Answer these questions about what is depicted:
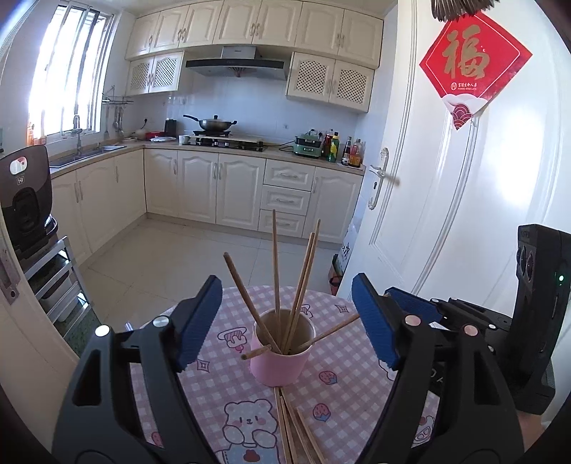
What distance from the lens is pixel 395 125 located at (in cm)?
68.1

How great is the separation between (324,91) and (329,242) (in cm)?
138.1

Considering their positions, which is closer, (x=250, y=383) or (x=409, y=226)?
(x=250, y=383)

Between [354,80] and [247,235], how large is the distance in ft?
5.71

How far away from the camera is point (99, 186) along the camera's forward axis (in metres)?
1.18

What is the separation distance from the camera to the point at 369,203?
84.2cm

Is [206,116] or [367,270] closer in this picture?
[367,270]

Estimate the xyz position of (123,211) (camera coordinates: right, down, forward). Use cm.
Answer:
(-144.6, -7.8, 155.7)

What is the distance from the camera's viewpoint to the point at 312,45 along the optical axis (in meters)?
1.43

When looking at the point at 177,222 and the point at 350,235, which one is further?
the point at 177,222

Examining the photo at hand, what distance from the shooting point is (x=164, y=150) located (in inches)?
66.75

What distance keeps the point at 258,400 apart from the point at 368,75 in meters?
2.23

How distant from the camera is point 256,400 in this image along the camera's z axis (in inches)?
9.21

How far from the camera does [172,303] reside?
3.728 feet

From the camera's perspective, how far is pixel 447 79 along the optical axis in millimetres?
394

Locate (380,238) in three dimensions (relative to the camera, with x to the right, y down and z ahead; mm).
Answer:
(349, 68, 775)

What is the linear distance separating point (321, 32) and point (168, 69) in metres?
1.51

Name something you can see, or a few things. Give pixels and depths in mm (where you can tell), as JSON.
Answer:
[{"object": "pink cup", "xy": [280, 364], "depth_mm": 225}, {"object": "pink checked cloth", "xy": [343, 389], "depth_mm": 262}, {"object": "rack", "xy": [72, 266]}, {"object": "white door", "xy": [446, 178], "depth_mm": 451}]
